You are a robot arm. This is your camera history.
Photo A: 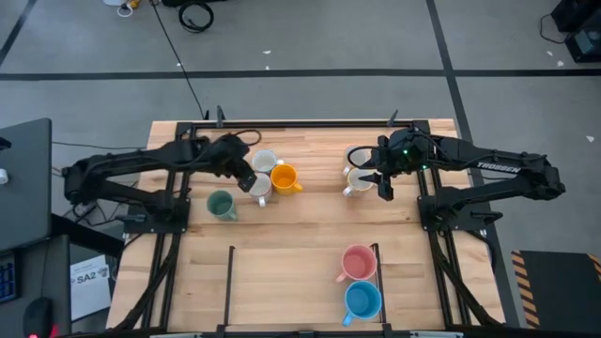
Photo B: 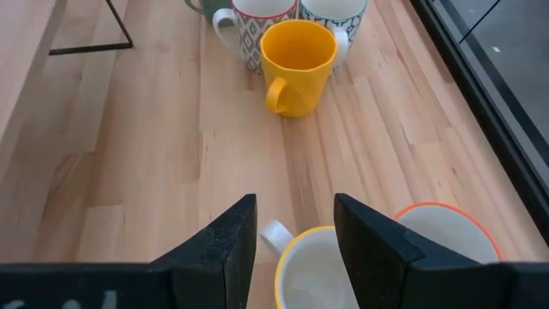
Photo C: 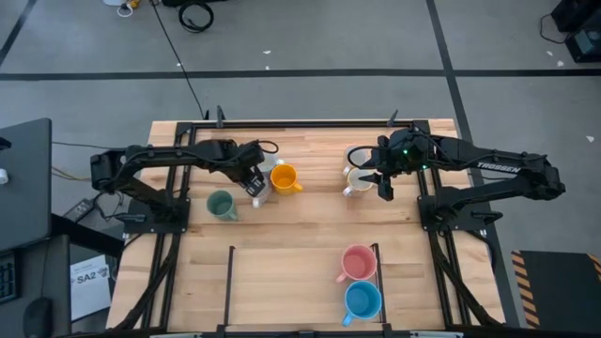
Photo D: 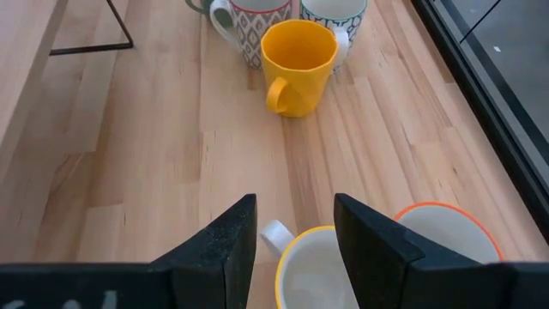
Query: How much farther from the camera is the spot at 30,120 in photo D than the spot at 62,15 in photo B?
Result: 9.5 centimeters
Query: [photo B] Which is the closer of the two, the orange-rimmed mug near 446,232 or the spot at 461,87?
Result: The orange-rimmed mug near 446,232
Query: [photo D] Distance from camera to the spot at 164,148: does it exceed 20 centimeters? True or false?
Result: True
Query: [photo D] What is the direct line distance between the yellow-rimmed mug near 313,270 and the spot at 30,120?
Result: 43.6 centimeters
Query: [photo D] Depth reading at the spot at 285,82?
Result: 31.8 centimeters
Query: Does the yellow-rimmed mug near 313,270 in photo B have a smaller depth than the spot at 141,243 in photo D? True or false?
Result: True
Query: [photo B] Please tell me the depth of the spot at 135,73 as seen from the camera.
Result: 43.4 centimeters
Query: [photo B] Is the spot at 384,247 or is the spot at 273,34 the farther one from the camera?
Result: The spot at 273,34
